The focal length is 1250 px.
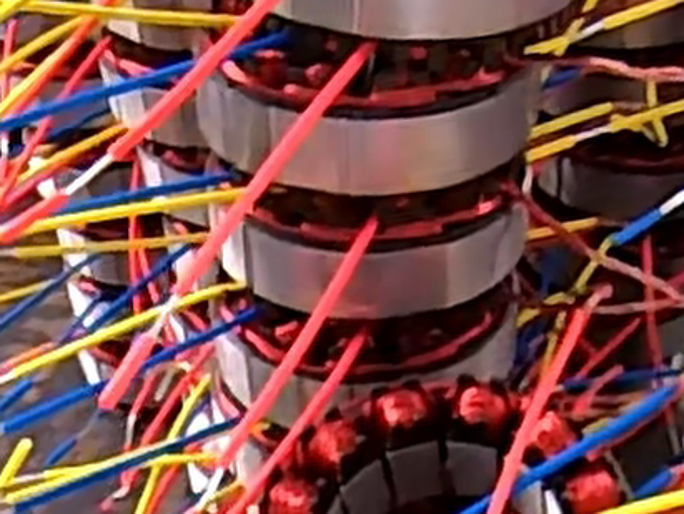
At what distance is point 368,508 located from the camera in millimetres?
311

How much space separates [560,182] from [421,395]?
20.1cm

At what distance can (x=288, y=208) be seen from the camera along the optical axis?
313 mm

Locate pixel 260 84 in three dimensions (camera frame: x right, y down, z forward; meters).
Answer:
(-0.019, -0.041, 0.293)

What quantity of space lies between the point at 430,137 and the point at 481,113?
0.046 ft

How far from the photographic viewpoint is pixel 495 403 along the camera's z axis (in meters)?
0.305

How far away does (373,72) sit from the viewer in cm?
28.7

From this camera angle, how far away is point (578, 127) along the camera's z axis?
336 mm

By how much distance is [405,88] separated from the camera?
0.944 ft

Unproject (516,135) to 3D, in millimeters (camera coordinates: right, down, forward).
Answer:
(44, -30, 312)

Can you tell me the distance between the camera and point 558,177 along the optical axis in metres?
0.489

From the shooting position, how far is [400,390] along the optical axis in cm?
31.1

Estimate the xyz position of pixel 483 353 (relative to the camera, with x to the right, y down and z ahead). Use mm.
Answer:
(39, 26, 345)

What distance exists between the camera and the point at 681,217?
49.4cm
